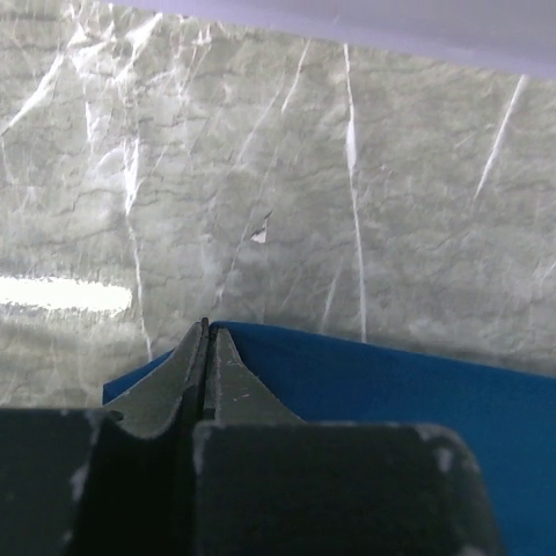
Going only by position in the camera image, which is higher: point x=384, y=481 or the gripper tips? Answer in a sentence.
The gripper tips are higher in the camera image.
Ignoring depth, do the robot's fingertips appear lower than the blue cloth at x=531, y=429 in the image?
No.
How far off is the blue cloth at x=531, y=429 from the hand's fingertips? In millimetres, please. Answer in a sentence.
Right now, the blue cloth is 176 mm from the gripper tips.
